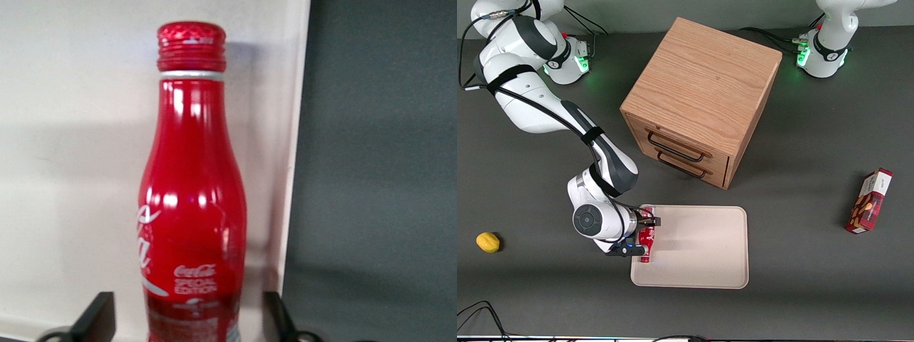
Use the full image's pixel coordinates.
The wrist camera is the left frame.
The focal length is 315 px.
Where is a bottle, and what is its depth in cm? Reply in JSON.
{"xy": [194, 211], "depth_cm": 12.7}
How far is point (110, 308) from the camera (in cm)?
13.8
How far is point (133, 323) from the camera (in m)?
0.211
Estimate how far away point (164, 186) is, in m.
0.129
